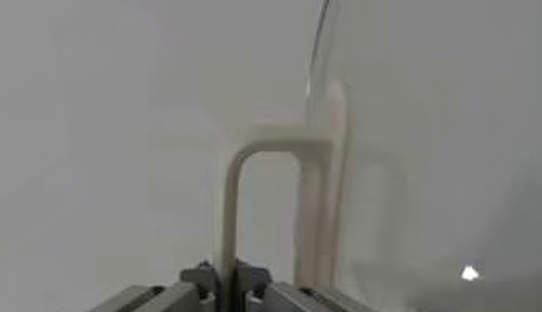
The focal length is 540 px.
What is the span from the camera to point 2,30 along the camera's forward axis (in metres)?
0.500

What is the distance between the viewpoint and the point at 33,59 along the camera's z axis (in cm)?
50.6

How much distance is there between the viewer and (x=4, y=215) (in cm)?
54.2

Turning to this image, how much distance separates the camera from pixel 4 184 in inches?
20.96

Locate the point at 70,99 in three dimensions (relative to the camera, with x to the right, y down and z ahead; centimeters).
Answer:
(-20.3, -5.7, 51.9)

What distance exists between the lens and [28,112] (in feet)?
1.694

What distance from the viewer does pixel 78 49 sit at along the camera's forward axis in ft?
1.673

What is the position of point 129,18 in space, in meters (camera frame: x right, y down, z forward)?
(-0.138, -0.133, 0.502)

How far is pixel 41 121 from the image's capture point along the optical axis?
0.518 m

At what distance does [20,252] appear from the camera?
0.551 m

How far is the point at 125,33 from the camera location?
50.6cm
